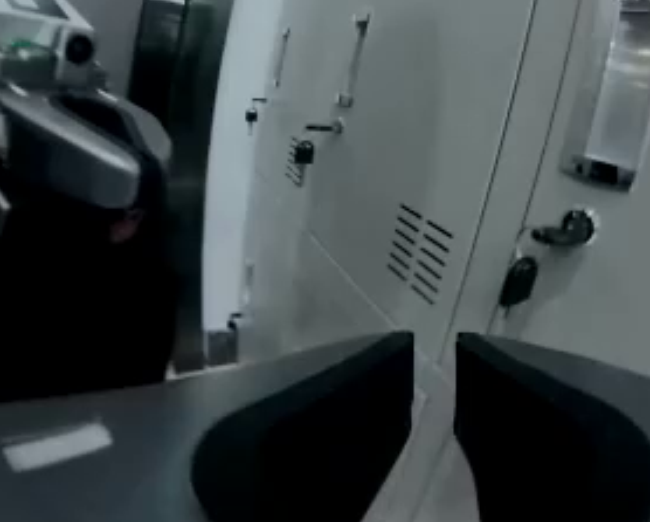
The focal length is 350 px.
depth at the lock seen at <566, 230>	0.16 metres
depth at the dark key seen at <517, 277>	0.19 metres
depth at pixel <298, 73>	0.51 metres
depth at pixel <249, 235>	0.78 metres
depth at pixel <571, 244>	0.16 metres
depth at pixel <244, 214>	0.79 metres
